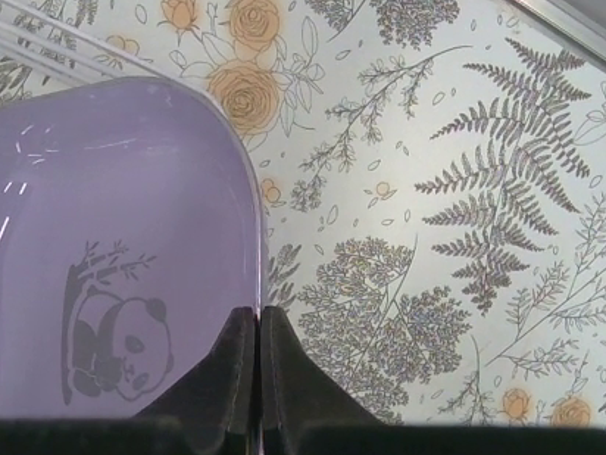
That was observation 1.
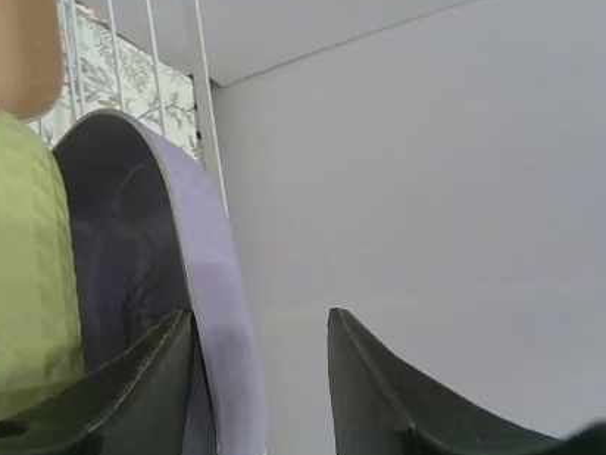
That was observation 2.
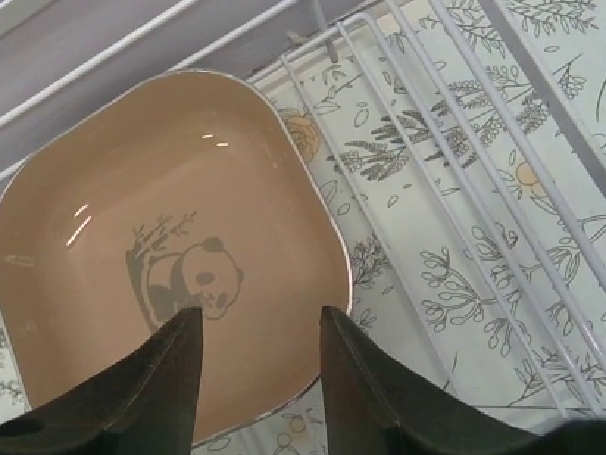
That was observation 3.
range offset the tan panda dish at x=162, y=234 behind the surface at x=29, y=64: 4.4 centimeters.
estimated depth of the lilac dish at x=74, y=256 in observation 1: 20.5 centimeters.
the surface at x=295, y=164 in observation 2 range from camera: 54.9 centimeters.
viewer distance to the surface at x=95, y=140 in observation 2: 18.2 centimeters.
